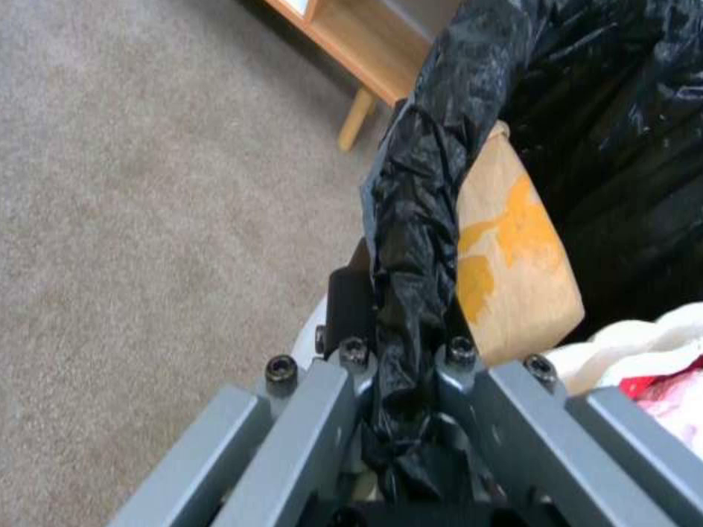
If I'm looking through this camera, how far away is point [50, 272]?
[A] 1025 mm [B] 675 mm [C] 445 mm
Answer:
C
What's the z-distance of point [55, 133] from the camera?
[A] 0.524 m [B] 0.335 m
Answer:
A
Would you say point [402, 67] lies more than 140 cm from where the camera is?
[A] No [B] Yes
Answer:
A
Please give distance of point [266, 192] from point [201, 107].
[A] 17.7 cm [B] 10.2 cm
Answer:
A
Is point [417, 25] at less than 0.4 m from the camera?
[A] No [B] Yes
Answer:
A
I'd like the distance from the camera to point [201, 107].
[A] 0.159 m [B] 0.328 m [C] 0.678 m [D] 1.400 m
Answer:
C
